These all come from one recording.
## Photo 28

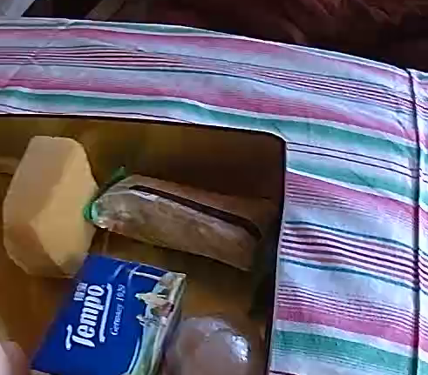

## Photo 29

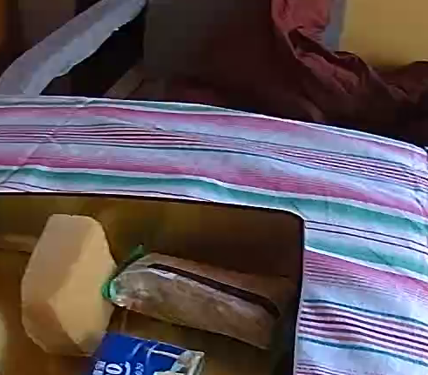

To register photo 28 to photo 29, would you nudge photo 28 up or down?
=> down
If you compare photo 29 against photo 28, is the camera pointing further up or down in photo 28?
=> down
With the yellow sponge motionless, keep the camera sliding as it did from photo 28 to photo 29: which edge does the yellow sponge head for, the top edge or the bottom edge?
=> the bottom edge
